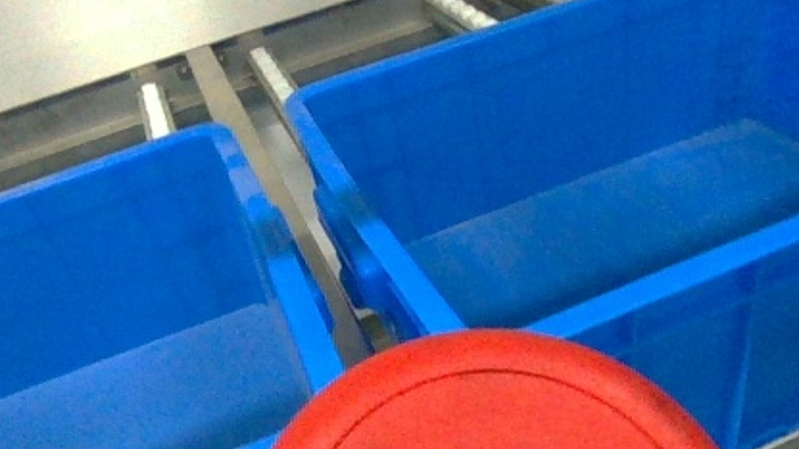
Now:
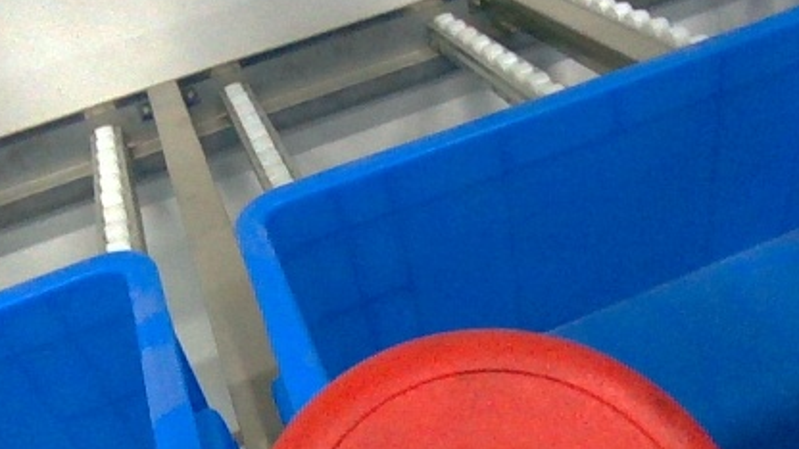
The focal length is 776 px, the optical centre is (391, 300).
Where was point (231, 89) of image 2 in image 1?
[256, 52]
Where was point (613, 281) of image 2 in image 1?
[556, 169]
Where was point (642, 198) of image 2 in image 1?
[574, 103]
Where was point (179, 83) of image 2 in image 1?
[212, 47]
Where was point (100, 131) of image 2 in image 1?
[146, 87]
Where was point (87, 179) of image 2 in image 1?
[136, 128]
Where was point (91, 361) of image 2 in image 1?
[181, 205]
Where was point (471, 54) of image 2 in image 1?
[459, 21]
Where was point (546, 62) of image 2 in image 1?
hidden
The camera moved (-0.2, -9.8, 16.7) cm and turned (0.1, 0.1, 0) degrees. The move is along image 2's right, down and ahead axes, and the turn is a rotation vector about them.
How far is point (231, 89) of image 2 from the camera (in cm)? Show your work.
Match in image 1: (256, 52)
Lens distortion: small
With the camera's turn undone = (256, 52) rotated by (-0.1, -0.1, 0) degrees = (255, 53)
Shift in y = 53 - 89 = -36 px
Pixels from centre = 53 - 300 = -247 px
Depth = (focal length * move down - pixels from centre * move ahead) / shift = (776 * (-9.8) - (-247) * 16.7) / (-36) = (-7604.8 - (-4124.9)) / (-36) = -3479.9 / (-36) = 96.7 cm
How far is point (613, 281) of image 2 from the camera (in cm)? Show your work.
Match in image 1: (556, 169)
Lens distortion: small
With the camera's turn undone = (556, 169) rotated by (-0.1, -0.1, 0) degrees = (555, 170)
Shift in y = 170 - 281 = -111 px
Pixels from centre = 170 - 300 = -130 px
Depth = (focal length * move down - pixels from centre * move ahead) / shift = (776 * (-9.8) - (-130) * 16.7) / (-111) = (-7604.8 - (-2171)) / (-111) = -5433.8 / (-111) = 49.0 cm
